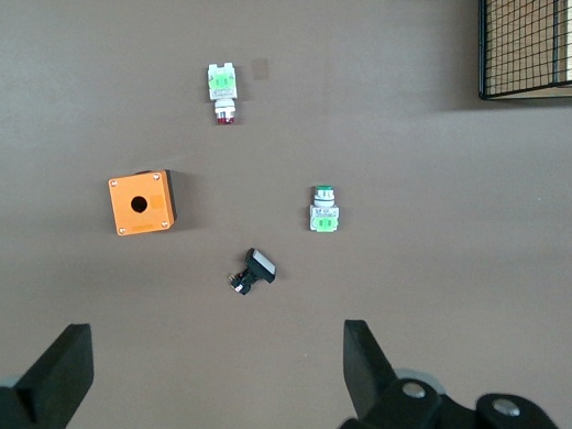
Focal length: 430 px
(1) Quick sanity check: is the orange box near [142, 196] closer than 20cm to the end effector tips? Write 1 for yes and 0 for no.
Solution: 0
